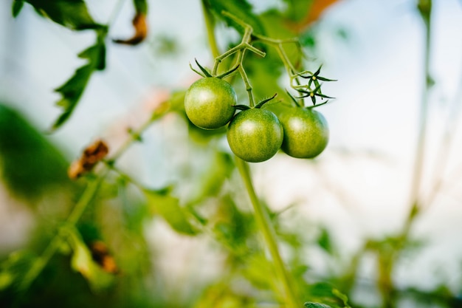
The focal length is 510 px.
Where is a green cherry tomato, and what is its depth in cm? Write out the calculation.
Location: (254, 135)
Edge pixels: (227, 139), (282, 131)
Size in the image = sqrt((282 - 227)**2 + (139 - 131)**2) = 56 px
Actual size ~ 2.6 cm
Distance = focal length * actual size / size in the image = 510 * 2.6 / 56 = 23.7 cm
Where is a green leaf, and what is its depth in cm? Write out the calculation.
Location: (80, 79)
Edge pixels: (52, 129), (105, 31)
Size in the image = sqrt((105 - 52)**2 + (129 - 31)**2) = 111 px
Actual size ~ 6.4 cm
Distance = focal length * actual size / size in the image = 510 * 6.4 / 111 = 29.4 cm
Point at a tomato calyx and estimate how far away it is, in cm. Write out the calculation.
Location: (208, 72)
Edge pixels: (190, 67), (235, 71)
Size in the image = sqrt((235 - 190)**2 + (71 - 67)**2) = 45 px
Actual size ~ 2.2 cm
Distance = focal length * actual size / size in the image = 510 * 2.2 / 45 = 24.9 cm
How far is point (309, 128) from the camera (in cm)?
25.4
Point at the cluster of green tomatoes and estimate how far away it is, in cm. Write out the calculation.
Location: (255, 122)
Edge pixels: (184, 99), (325, 146)
Size in the image = sqrt((325 - 184)**2 + (146 - 99)**2) = 149 px
Actual size ~ 6.9 cm
Distance = focal length * actual size / size in the image = 510 * 6.9 / 149 = 23.6 cm
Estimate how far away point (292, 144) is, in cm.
25.7
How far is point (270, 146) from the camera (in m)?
0.24
